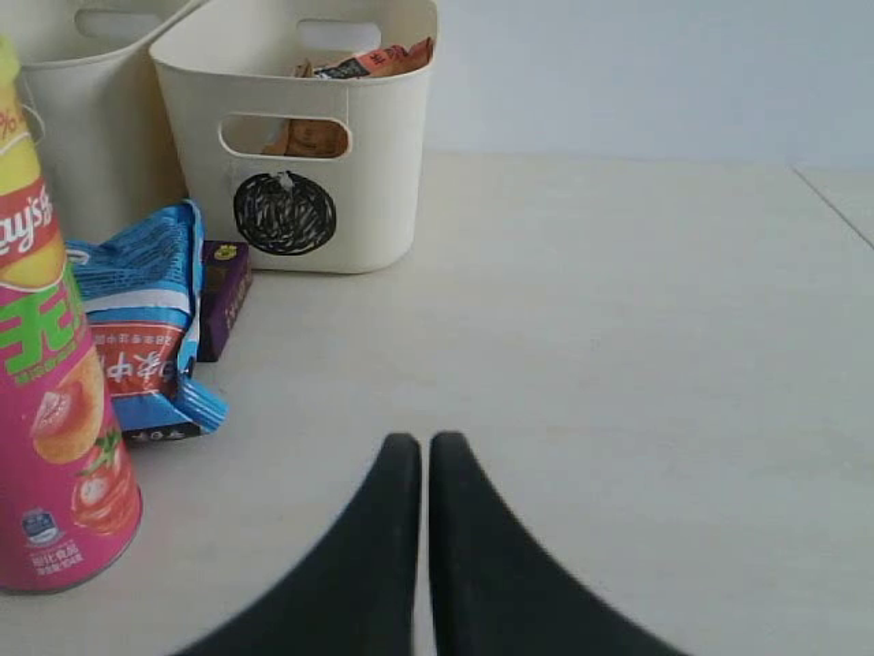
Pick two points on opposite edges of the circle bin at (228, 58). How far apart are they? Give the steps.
Actual size ≈ 15.4 cm
Opposite edges: (175, 136), (422, 136)
Size in the image = 422 − 175 = 247 px
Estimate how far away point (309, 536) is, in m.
0.30
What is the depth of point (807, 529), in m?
0.32
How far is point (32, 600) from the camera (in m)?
0.27
